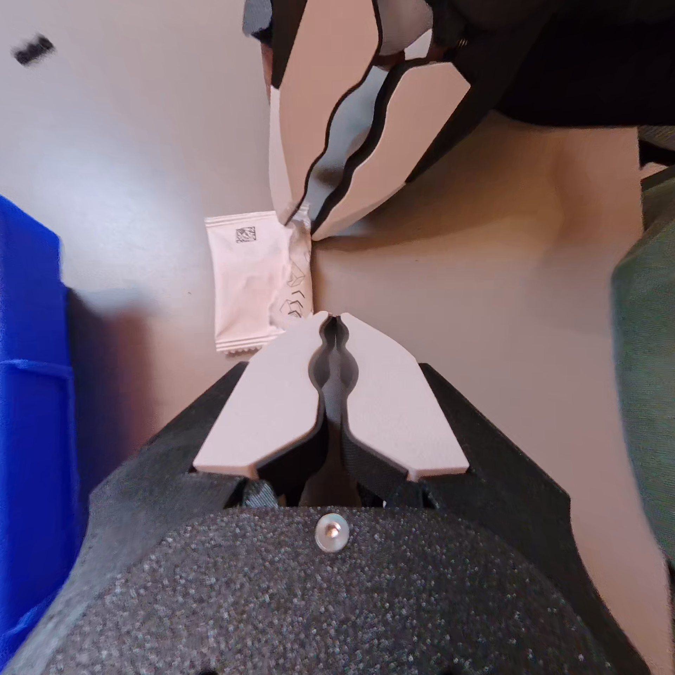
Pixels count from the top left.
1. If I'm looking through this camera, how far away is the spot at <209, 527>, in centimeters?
Somewhere near 4.9 centimeters.
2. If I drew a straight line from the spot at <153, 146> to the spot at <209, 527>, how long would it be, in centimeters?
Roughly 21.2 centimeters.
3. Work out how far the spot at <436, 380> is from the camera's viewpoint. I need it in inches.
3.5 inches, roughly.
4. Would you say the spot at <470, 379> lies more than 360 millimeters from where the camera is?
No.
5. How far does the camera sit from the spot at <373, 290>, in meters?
That's 0.159 meters.
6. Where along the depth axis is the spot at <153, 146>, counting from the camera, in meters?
About 0.172 meters from the camera.
